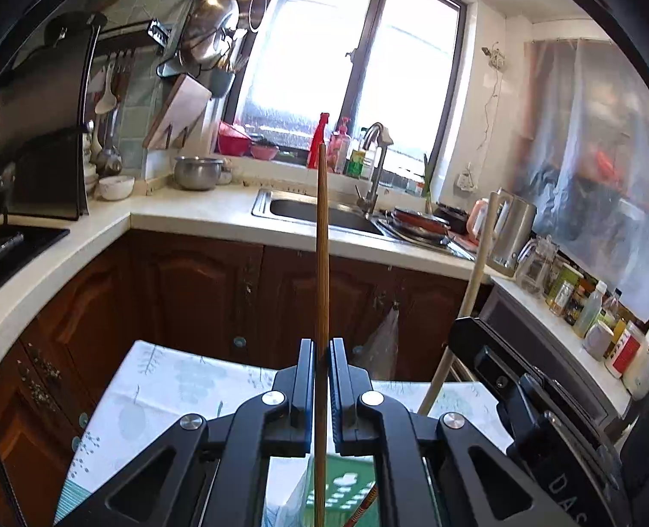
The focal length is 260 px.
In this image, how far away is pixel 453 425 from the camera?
62 millimetres

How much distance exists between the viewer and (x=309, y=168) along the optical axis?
3.535ft

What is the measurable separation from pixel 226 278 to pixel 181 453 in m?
0.59

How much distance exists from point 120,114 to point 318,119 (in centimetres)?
87.9

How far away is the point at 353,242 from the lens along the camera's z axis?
62.8 centimetres

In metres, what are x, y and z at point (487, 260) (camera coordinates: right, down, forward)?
(0.608, -0.022, 0.848)

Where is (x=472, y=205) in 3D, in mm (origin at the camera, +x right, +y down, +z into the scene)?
(757, -308, 1180)

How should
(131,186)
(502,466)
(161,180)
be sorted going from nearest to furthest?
(502,466)
(131,186)
(161,180)

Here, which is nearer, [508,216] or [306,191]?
[508,216]

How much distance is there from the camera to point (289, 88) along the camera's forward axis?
107.2cm

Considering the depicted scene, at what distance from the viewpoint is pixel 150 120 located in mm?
550

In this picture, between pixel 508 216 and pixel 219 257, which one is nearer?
pixel 219 257

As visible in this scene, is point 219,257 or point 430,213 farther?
point 430,213

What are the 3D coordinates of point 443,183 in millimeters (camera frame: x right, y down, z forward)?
(579, -395, 1158)

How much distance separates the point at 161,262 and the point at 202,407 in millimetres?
433

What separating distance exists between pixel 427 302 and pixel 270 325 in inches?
18.10

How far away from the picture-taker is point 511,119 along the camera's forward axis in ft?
3.21

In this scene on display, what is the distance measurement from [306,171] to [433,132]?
2.372 ft

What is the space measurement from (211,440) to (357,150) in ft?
3.94

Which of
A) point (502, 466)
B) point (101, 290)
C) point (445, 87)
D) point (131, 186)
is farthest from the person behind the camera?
point (445, 87)

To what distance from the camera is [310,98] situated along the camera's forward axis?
1099mm

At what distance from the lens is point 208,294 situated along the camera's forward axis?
2.005 feet

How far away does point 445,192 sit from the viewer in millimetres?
1175
